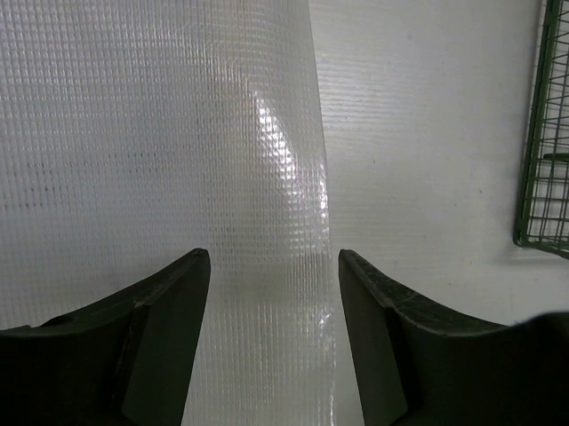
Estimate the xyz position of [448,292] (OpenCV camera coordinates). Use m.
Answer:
(0.106, 0.049, 0.226)

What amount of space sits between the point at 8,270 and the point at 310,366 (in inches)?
6.33

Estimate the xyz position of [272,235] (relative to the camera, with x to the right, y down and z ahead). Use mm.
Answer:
(-8, 9, 188)

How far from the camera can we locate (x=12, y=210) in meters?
0.153

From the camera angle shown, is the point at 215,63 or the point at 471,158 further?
the point at 471,158

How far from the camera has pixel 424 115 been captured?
205 mm

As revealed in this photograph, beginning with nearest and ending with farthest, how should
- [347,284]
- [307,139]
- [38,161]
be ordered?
[347,284], [38,161], [307,139]

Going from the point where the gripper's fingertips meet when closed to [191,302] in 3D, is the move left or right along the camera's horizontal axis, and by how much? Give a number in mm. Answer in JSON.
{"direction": "left", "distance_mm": 27}

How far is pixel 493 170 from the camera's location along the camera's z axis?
0.736 ft

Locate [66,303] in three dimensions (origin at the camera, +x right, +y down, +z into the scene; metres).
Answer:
(-0.105, 0.040, 0.163)

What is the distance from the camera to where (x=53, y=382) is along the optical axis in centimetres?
5.5

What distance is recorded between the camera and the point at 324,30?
0.182m

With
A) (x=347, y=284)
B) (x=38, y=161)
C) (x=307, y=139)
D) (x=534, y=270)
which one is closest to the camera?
(x=347, y=284)

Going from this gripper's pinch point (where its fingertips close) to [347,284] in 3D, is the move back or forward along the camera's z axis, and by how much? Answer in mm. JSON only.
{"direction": "back", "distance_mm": 24}

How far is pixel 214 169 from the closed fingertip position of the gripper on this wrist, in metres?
0.057

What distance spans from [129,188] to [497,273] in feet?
0.775

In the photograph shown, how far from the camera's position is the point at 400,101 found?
20.0 centimetres

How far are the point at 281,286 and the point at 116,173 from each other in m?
0.102

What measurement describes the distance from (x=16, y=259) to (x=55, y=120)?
0.214 feet

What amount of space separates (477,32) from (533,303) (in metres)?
0.190

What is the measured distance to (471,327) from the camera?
6.4 centimetres

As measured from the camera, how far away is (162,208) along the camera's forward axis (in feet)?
0.559

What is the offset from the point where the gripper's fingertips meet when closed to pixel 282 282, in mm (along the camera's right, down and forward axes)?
(3, 19, 43)

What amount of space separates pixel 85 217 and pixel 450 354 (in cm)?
16.4

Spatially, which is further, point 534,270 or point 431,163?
point 534,270

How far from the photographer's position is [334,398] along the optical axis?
0.695 ft

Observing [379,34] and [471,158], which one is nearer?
[379,34]
